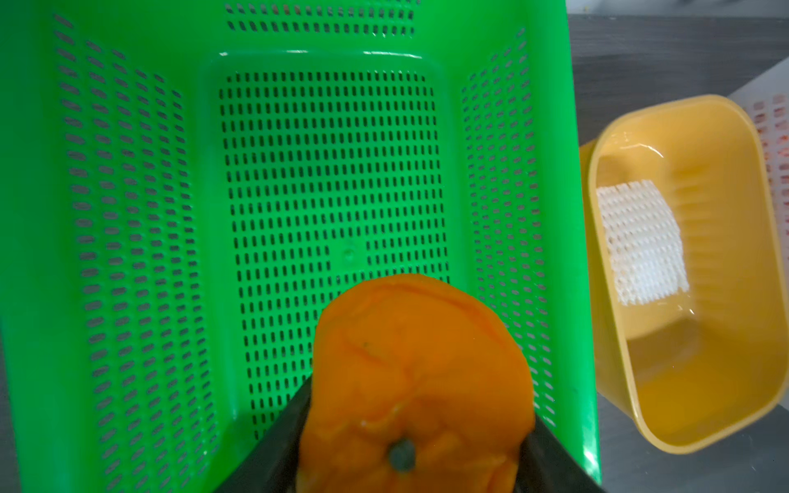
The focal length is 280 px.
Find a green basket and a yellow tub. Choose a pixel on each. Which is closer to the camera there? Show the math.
Green basket: pixel (248, 158), depth ~ 20.8 cm
Yellow tub: pixel (691, 355), depth ~ 27.1 cm
Compare the depths: 20.8 < 27.1
Closer: green basket
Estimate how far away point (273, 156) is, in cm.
21.4
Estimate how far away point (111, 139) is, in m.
0.146
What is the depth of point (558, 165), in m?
0.150
